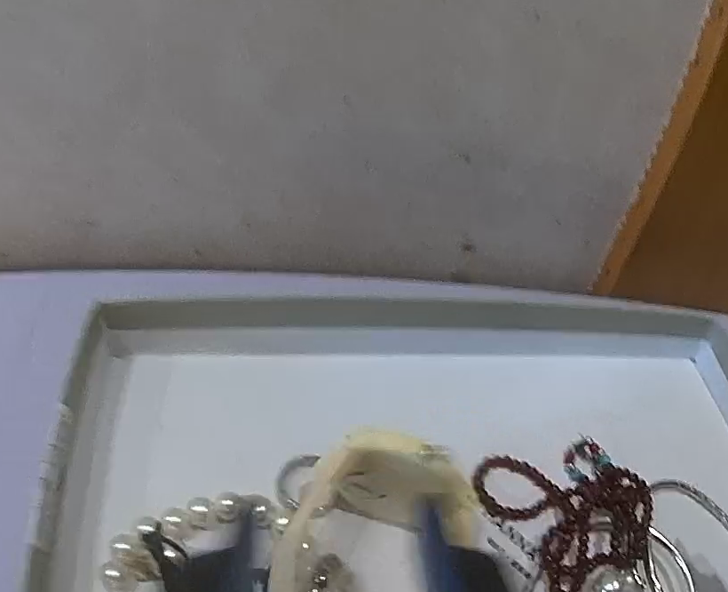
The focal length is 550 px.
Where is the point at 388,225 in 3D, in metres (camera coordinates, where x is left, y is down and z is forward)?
(-0.012, -0.036, 0.275)

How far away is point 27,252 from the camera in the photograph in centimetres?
25.9

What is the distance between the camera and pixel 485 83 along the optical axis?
22.4 cm

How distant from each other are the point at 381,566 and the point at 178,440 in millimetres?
86

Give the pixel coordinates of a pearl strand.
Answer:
(201, 515)

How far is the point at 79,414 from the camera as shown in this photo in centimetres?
16.8

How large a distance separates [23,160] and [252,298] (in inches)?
5.56

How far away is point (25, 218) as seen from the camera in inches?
9.63

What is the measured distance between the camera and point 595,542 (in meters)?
0.174

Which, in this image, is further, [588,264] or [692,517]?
[588,264]

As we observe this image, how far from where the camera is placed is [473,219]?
0.903ft

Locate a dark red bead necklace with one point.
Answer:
(588, 519)

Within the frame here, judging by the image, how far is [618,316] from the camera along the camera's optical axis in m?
0.239

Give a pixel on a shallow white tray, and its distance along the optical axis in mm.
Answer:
[113, 368], 204 mm

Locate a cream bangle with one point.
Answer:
(388, 475)

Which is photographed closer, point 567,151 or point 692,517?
point 692,517

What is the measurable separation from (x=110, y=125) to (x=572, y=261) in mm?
249

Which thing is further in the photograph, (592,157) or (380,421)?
(592,157)

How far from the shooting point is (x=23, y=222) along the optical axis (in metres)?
0.247

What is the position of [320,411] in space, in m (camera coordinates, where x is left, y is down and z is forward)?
(0.017, 0.044, 0.204)

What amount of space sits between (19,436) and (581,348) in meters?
0.248
